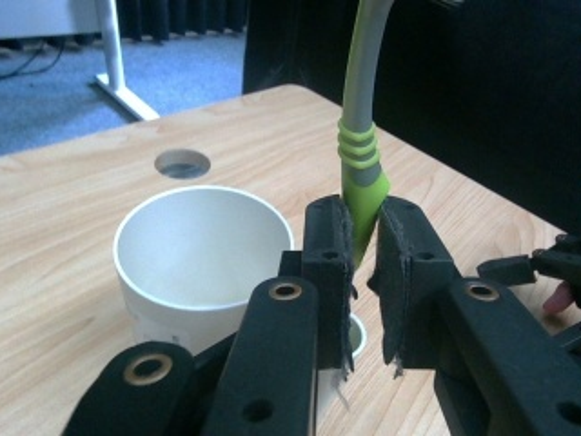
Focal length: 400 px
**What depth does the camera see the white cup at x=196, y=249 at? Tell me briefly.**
Roughly 21.6 centimeters.

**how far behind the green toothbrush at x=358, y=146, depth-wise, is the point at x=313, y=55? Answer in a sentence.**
I'd say 128.2 centimeters.

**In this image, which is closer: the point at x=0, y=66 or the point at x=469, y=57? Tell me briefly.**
The point at x=469, y=57, by the look of it.

